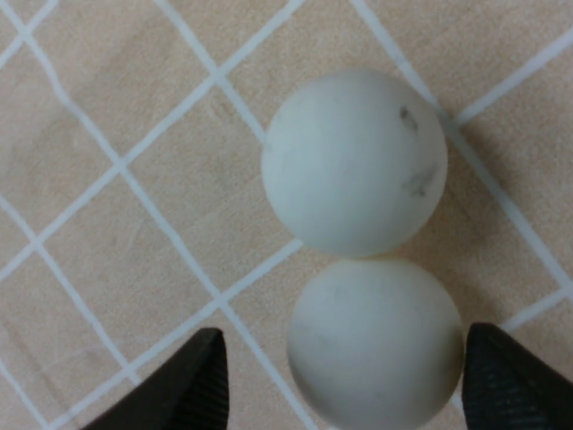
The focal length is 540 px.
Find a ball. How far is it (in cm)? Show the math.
Pixel: (354, 147)
Endpoints: (337, 72), (371, 255)
Size in the image = √((371 - 337)² + (255 - 72)²) = 186 px
True size ≈ 3.5 cm
Distance from the camera = focal length × true size / size in the image = 540 × 3.5 / 186 = 10.2 cm
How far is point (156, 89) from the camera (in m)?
0.138
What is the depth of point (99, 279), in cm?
15.3
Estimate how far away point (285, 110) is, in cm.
10.2
